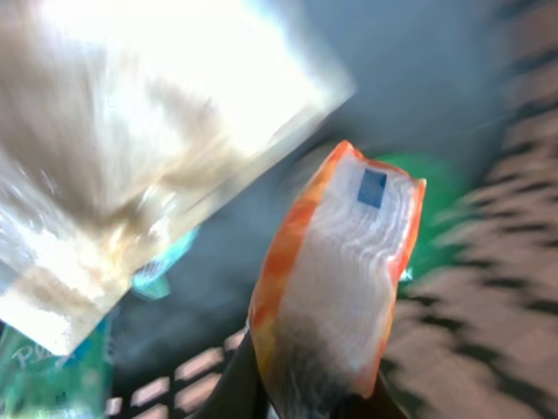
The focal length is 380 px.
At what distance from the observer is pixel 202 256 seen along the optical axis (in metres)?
0.258

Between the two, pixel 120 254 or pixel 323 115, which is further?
pixel 323 115

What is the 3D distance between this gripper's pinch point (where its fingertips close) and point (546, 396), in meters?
0.123

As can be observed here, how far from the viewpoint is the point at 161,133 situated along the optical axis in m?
0.192

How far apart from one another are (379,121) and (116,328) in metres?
0.230

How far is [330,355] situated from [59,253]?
17.7 cm

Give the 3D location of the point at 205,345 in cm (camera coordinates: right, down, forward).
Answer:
(-5.2, 9.5, 26.5)

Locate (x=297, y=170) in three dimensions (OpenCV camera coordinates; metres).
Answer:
(0.012, -0.027, 0.259)

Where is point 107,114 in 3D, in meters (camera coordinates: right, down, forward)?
(-0.084, -0.047, 0.185)

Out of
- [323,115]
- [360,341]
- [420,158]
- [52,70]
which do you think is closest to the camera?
[360,341]

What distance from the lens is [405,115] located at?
26.8 cm

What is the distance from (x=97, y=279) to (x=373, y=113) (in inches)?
8.02

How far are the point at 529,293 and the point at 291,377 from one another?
182 mm

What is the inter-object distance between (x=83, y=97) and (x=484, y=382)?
0.741 feet

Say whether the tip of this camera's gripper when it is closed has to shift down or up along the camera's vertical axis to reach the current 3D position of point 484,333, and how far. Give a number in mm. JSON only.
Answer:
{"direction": "down", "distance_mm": 27}

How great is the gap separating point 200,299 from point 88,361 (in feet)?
0.249

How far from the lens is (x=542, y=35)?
21.9 cm

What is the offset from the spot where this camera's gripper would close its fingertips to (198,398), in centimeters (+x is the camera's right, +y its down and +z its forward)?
(-4.7, 7.8, 12.7)

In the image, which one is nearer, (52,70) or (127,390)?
(52,70)

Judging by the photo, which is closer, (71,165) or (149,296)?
(71,165)

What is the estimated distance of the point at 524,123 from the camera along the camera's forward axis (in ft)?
0.843

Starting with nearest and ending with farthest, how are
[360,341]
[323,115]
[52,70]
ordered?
[360,341], [52,70], [323,115]

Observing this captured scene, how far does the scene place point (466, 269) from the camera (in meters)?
0.226

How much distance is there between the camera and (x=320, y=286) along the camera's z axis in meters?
0.068

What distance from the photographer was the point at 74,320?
202mm

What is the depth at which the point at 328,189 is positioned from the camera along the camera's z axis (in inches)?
3.08

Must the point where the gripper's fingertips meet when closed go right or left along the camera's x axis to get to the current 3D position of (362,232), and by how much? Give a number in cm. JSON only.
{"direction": "right", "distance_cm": 1.7}
